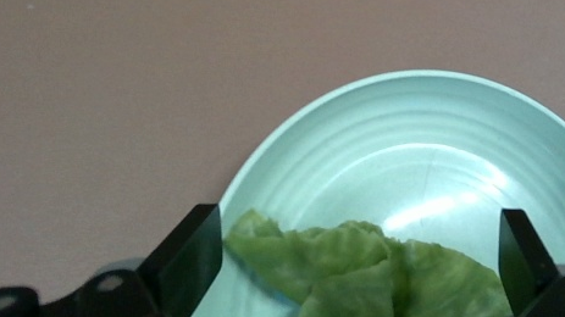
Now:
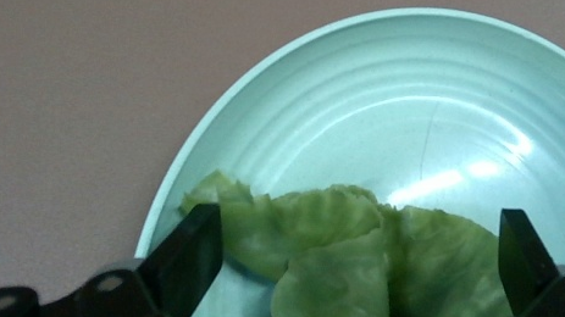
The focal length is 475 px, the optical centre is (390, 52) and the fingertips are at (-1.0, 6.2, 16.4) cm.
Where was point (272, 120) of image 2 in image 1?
[297, 165]
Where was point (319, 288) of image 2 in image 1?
[337, 309]
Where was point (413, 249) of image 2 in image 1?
[414, 276]
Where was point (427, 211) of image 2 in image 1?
[426, 244]
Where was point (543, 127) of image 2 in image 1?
[526, 171]
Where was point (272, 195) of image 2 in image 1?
[298, 230]
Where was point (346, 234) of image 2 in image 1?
[359, 264]
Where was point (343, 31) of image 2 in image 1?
[357, 90]
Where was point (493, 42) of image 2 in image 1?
[484, 97]
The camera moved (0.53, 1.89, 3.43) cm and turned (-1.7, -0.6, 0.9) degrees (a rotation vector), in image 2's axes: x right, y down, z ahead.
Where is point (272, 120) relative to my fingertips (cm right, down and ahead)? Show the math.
Match in image 1: (297, 165)
Lens distortion: small
With the camera's turn undone = (297, 165) rotated by (1.7, 0.6, -0.9) degrees = (304, 151)
Parallax in x = 304 - 272 = 32 px
Pixels from centre = 304 - 390 = -86 px
Depth = (focal length * move right - pixels from centre * move ahead) / parallax = (475 * 0.53 - (-86) * 3.43) / 32 = (251.75 - (-294.98)) / 32 = 546.73 / 32 = 17.1 cm
Right of the camera = (x - centre x) * depth / focal length = (272 - 390) * 17.1 / 475 = -4.2 cm
Down from the camera = (y - centre y) * depth / focal length = (120 - 52) * 17.1 / 475 = 2.4 cm
Offset = (right, down, depth) - fingertips = (-4.2, 2.4, 17.1) - (-1.0, 6.2, 16.4) = (-3.2, -3.8, 0.7) cm
Between the fingers? no
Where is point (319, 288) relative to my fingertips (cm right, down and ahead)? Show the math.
Match in image 1: (337, 309)
Lens distortion: small
With the camera's turn undone = (337, 309) rotated by (1.7, 0.6, -0.9) degrees = (347, 292)
Parallax in x = 347 - 319 = 28 px
Pixels from centre = 347 - 390 = -43 px
Depth = (focal length * move right - pixels from centre * move ahead) / parallax = (475 * 0.53 - (-43) * 3.43) / 28 = (251.75 - (-147.49)) / 28 = 399.24 / 28 = 14.3 cm
Right of the camera = (x - centre x) * depth / focal length = (319 - 390) * 14.3 / 475 = -2.1 cm
Down from the camera = (y - centre y) * depth / focal length = (288 - 52) * 14.3 / 475 = 7.1 cm
Offset = (right, down, depth) - fingertips = (-2.1, 7.1, 14.3) - (-1.0, 6.2, 16.4) = (-1.1, 0.9, -2.1) cm
Between the fingers? yes
